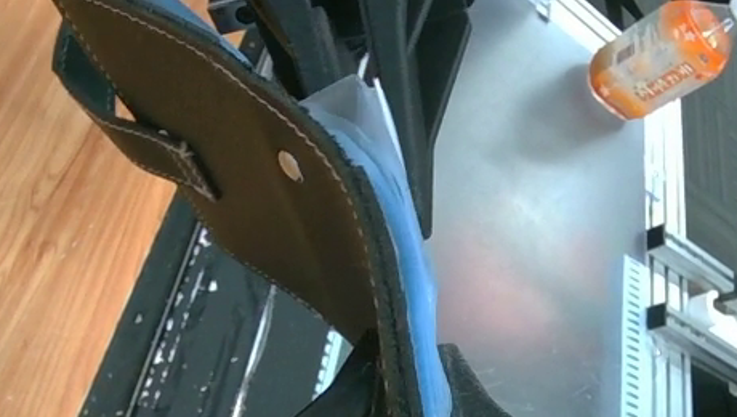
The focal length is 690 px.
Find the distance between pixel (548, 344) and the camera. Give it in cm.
66.9 centimeters

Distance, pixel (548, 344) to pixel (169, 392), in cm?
37.7 centimeters

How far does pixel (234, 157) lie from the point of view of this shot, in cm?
13.6 centimeters

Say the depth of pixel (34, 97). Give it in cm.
47.9 centimeters

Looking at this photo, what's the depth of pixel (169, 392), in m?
0.453 meters

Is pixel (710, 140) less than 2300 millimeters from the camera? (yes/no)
no

